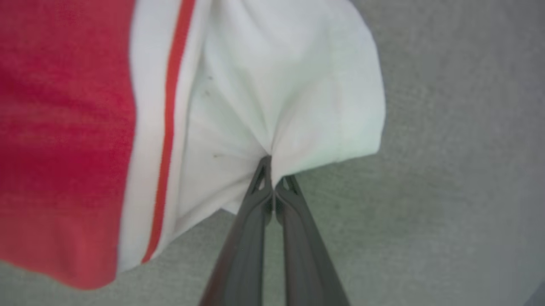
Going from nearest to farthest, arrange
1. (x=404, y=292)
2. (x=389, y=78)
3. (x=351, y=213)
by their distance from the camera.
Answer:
(x=389, y=78), (x=351, y=213), (x=404, y=292)

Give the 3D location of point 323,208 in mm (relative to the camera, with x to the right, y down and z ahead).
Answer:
(26, 29, 106)

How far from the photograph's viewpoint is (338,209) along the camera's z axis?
0.358 ft

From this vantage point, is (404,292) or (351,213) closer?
(351,213)

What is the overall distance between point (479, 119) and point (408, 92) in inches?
2.10

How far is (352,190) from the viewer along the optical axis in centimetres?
10.7

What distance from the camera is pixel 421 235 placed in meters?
0.130

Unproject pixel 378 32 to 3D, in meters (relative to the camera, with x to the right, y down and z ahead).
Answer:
(0.044, -0.049, 0.084)

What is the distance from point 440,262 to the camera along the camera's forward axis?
0.478 ft

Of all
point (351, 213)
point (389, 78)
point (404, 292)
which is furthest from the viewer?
point (404, 292)

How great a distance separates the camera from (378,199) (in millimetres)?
112

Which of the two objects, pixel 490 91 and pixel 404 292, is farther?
pixel 404 292

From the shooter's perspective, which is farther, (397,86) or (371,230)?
(371,230)

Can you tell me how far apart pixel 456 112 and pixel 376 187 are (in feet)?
0.185

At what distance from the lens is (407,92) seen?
0.094 meters

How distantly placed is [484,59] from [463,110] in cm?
2.6

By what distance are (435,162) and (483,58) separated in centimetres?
5.6

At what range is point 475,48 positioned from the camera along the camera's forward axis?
3.76 inches

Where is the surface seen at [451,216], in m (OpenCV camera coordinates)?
(0.115, 0.042, 0.129)

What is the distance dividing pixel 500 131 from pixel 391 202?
3.07 inches

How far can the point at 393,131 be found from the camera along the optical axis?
0.323 feet

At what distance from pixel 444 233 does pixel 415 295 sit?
0.062m

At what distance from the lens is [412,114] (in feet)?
0.324
